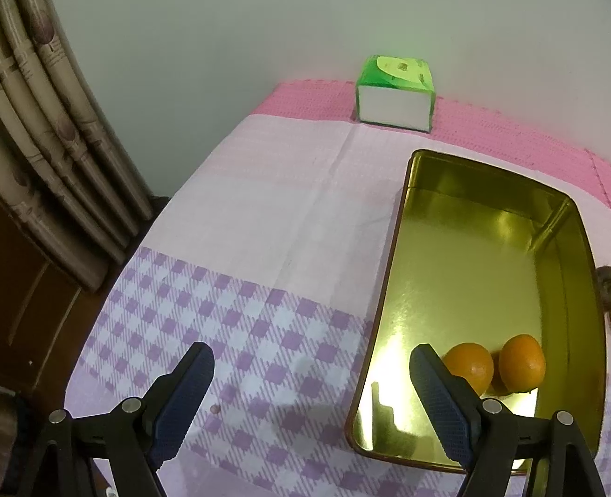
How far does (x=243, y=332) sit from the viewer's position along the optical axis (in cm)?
19.8

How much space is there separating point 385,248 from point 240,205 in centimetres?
14.4

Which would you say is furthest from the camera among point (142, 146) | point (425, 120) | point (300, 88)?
point (142, 146)

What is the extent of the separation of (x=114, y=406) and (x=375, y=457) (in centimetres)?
20.3

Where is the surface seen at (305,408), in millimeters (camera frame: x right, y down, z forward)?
(0, 102, 163)

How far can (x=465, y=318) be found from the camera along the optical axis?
0.600 ft

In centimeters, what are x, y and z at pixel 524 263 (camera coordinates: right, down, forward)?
(19.6, 1.0, 20.0)

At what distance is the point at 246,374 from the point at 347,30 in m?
0.47

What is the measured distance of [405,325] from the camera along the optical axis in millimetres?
187

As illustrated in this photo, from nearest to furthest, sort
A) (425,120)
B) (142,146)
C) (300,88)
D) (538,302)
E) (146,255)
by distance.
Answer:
(538,302) < (146,255) < (425,120) < (300,88) < (142,146)

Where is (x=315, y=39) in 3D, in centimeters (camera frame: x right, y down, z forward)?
(1.5, -34.2, 37.7)

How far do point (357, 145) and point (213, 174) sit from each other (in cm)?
16.9

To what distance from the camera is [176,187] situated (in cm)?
88.9

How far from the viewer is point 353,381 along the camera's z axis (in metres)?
0.17

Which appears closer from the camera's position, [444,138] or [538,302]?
[538,302]

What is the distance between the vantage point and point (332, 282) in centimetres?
21.4

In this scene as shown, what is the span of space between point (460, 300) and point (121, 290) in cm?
29.9

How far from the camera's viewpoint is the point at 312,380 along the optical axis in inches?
6.83

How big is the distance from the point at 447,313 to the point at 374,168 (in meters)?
0.17

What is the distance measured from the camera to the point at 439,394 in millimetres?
77

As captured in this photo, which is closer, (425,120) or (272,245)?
(272,245)

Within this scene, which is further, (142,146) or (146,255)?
(142,146)

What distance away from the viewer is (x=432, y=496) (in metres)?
0.12
